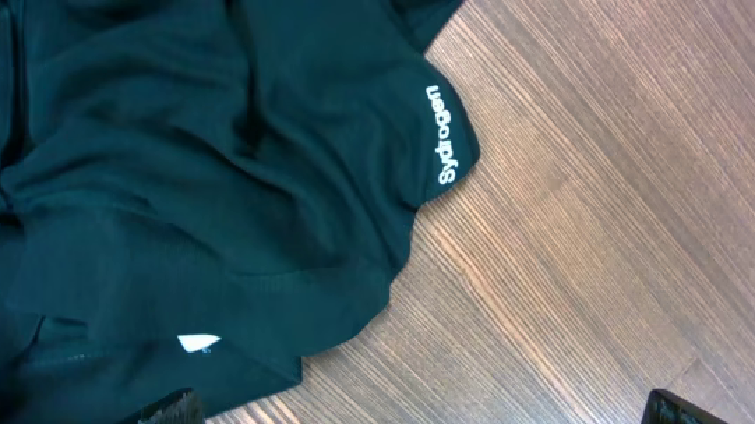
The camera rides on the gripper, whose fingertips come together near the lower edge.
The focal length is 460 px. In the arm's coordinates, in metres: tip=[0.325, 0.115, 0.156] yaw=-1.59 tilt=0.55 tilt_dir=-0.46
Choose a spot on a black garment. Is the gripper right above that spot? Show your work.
Black garment: pixel (225, 138)
Where the gripper would land: (357, 329)
Gap right in the image ≈ -0.060 m
Gap up in the image ≈ 0.085 m
Image right, in the arm's axes = (cos(yaw), sin(yaw)) = (cos(-1.59), sin(-1.59)) = (-0.019, -1.000)
Image up, in the arm's axes = (-sin(yaw), cos(yaw)) = (1.000, -0.019)
Move = gap right · image right + gap up · image up = -0.060 · (-0.019, -1.000) + 0.085 · (1.000, -0.019) = (0.086, 0.058) m
Target = tip + move = (0.325, 0.115) + (0.086, 0.058) = (0.411, 0.173) m
Distance to move = √(0.086² + 0.058²) = 0.104 m
Lined up (within 0.02 m)? 0.104 ≥ 0.02, so no
